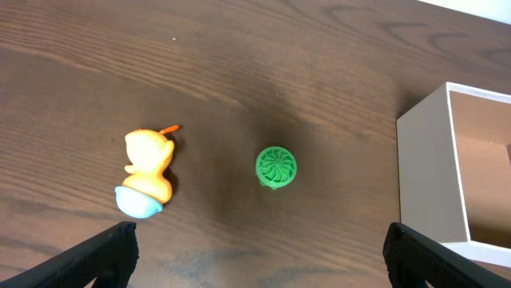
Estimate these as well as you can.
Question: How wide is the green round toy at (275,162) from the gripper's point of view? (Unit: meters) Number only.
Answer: 0.051

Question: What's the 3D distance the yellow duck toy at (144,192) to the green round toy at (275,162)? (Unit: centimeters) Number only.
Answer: 15.3

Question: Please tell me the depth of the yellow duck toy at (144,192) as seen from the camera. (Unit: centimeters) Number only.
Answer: 27.7

